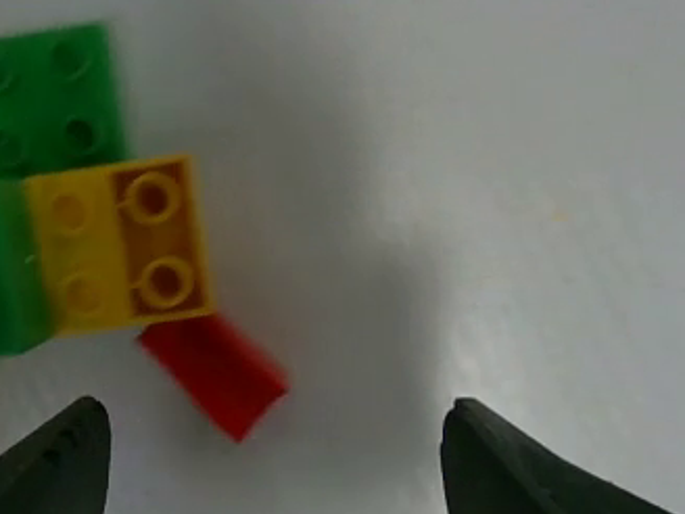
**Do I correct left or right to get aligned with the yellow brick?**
Pretty sure it's left.

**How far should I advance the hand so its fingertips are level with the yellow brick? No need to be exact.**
That'd be 0.03 meters.

